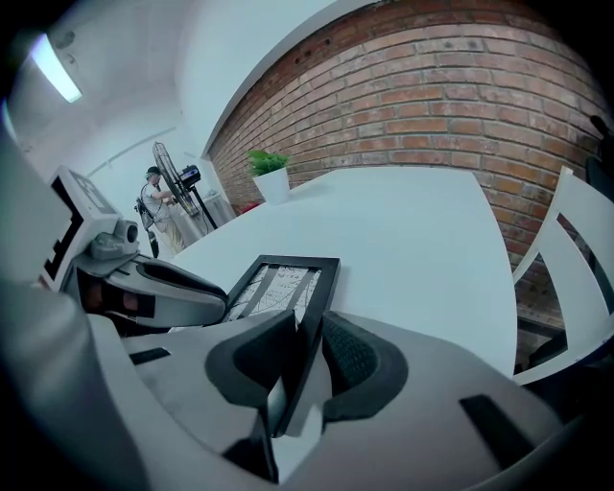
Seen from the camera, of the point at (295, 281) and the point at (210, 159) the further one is the point at (210, 159).
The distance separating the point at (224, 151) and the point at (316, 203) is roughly 186 centimetres.
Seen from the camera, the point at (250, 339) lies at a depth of 6 centimetres.
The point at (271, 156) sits 36 centimetres from the camera.
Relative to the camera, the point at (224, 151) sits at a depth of 148 centimetres.
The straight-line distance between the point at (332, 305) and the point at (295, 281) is 4 centimetres.
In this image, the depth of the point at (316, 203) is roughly 35 centimetres.
